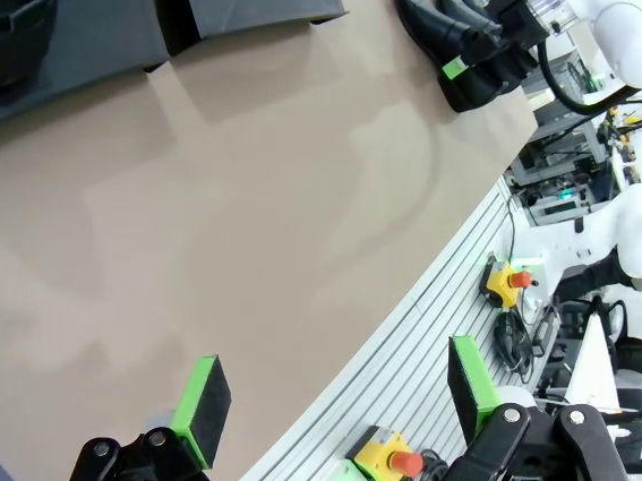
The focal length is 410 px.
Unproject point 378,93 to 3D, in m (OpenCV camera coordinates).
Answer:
(0.081, -0.209, 0.557)

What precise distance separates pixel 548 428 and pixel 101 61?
13.44 inches

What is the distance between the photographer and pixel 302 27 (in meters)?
0.49

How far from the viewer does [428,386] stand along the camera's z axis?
28.31 inches

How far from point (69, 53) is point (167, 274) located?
0.657 feet

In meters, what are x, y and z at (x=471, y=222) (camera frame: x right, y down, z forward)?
(0.341, -0.041, 0.892)

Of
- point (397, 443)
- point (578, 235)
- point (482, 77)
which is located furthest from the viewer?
point (578, 235)

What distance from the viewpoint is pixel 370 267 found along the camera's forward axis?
1.597 ft

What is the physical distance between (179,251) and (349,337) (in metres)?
0.21

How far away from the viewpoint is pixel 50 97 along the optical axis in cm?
24.2

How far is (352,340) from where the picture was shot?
0.45 meters

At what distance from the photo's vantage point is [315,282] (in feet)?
1.43

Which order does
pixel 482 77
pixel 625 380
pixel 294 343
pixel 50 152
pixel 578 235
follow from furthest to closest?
pixel 625 380 > pixel 578 235 > pixel 482 77 > pixel 294 343 > pixel 50 152

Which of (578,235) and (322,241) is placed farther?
(578,235)

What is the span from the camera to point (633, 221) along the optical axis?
69.9 centimetres

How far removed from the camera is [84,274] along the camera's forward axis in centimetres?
29.5

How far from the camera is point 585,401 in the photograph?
38.72 inches

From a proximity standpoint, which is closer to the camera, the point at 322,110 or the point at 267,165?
the point at 267,165

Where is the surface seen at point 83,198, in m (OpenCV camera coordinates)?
(-0.198, -0.035, 0.303)

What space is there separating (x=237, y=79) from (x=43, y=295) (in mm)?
290

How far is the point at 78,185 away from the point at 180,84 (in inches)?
5.69

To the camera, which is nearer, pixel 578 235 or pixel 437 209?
pixel 437 209

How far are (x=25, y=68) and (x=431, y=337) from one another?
2.410ft
